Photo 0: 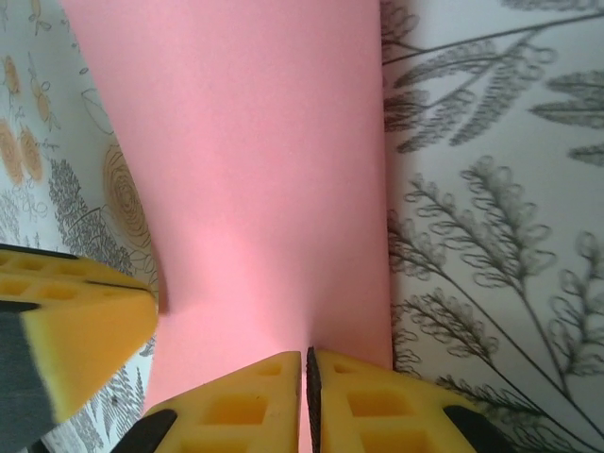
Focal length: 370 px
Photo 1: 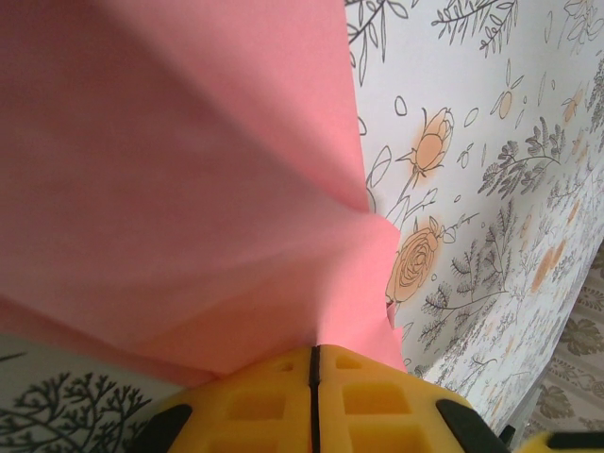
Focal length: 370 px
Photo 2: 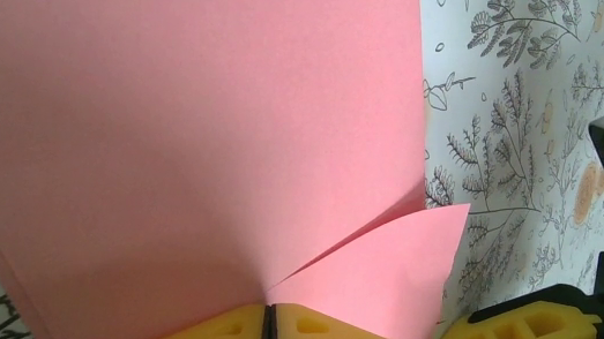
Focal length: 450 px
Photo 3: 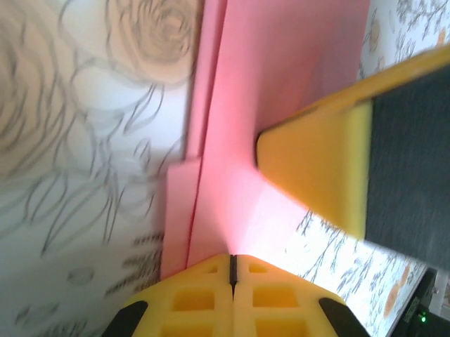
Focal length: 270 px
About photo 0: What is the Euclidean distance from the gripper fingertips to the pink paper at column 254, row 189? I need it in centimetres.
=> 4.7
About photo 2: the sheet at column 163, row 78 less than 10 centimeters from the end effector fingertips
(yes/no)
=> yes
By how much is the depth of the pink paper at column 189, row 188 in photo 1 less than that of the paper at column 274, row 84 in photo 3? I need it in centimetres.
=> 3.8
